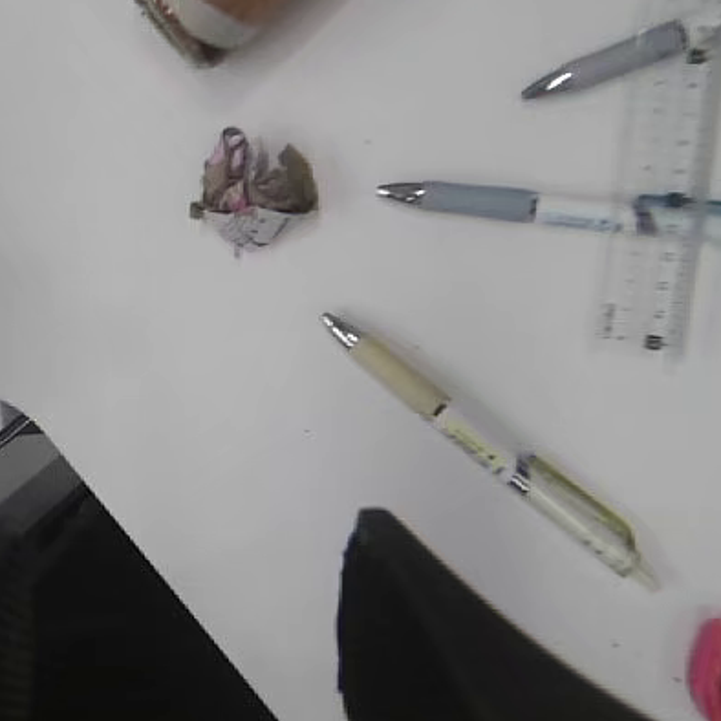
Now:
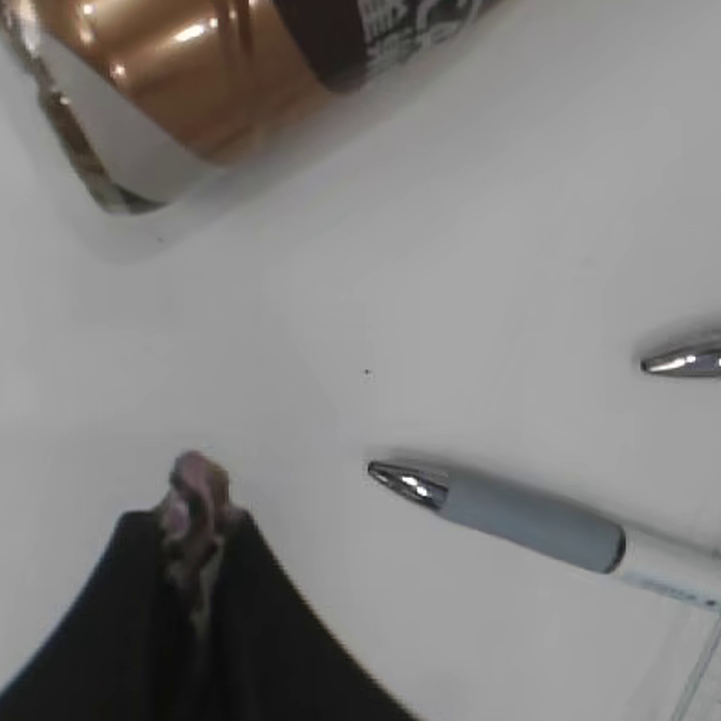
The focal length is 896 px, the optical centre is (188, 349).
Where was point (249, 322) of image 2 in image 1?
[298, 133]
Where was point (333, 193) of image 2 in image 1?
[328, 52]
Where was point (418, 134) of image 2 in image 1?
[365, 10]
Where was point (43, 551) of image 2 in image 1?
[211, 286]
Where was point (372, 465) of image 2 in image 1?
[378, 189]
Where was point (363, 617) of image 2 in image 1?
[398, 286]
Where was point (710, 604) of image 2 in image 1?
[603, 224]
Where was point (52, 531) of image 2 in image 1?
[214, 274]
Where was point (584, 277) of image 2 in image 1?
[477, 60]
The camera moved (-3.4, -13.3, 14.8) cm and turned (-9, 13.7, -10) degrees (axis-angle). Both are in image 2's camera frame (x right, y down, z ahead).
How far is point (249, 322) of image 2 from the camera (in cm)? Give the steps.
In image 1: (298, 133)
Lens distortion: small
Corrected for the turn = (298, 133) rotated by (9, -13.7, 10) degrees = (134, -16)
Disparity in y = -16 − 322 = -338 px
Pixels from centre = -16 − 349 = -365 px
Depth = (focal length × move down − pixels from centre × move ahead) / disparity = (896 × (-13.3) − (-365) × 14.8) / (-338) = (-11916.8 − (-5402)) / (-338) = -6514.8 / (-338) = 19.3 cm
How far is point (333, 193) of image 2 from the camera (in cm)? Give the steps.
In image 1: (328, 52)
Lens distortion: small
Corrected for the turn = (328, 52) rotated by (9, -13.7, 10) degrees = (180, -96)
Disparity in y = -96 − 193 = -289 px
Pixels from centre = -96 − 349 = -445 px
Depth = (focal length × move down − pixels from centre × move ahead) / disparity = (896 × (-13.3) − (-445) × 14.8) / (-289) = (-11916.8 − (-6586)) / (-289) = -5330.8 / (-289) = 18.4 cm
